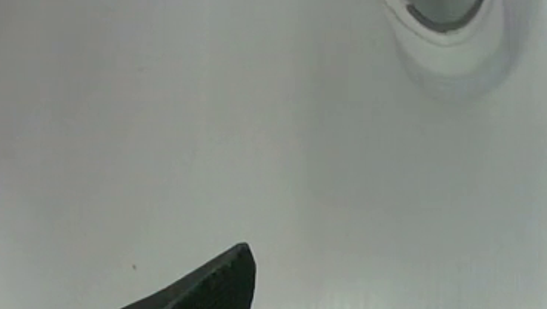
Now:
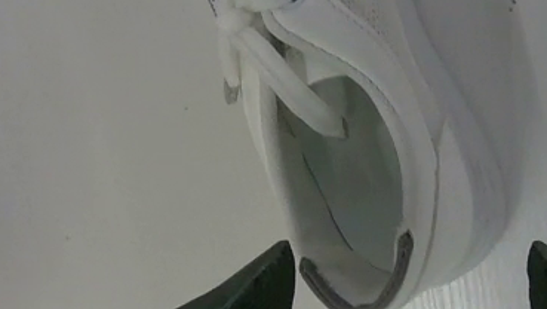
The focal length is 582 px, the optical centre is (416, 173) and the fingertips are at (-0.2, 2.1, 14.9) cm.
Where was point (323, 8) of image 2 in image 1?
out of view
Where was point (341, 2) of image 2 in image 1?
out of view
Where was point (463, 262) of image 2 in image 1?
[489, 66]
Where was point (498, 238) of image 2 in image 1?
[506, 74]
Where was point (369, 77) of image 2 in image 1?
out of view
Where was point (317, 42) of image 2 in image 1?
out of view
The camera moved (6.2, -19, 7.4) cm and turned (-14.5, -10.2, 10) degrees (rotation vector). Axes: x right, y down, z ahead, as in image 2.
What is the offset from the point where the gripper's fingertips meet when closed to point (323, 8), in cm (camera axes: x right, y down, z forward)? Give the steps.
In image 1: out of view, so can't triangulate
Depth by eye: about 17.4 cm
Right of the camera = (x - centre x) * depth / focal length = (323 - 416) * 17.4 / 582 = -2.8 cm
Down from the camera = (y - centre y) * depth / focal length = (8 - 173) * 17.4 / 582 = -4.9 cm
From the fingertips = (right, down, depth) - fingertips = (-2.8, -4.9, 17.4) - (-0.2, 2.1, 14.9) = (-2.6, -7.0, 2.5) cm
Between the fingers? no
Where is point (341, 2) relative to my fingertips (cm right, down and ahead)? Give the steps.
In image 1: out of view, so can't triangulate
Depth by eye: about 17.7 cm
Right of the camera = (x - centre x) * depth / focal length = (341 - 416) * 17.7 / 582 = -2.3 cm
Down from the camera = (y - centre y) * depth / focal length = (2 - 173) * 17.7 / 582 = -5.2 cm
From the fingertips = (right, down, depth) - fingertips = (-2.3, -5.2, 17.7) - (-0.2, 2.1, 14.9) = (-2.1, -7.3, 2.8) cm
Between the fingers? no
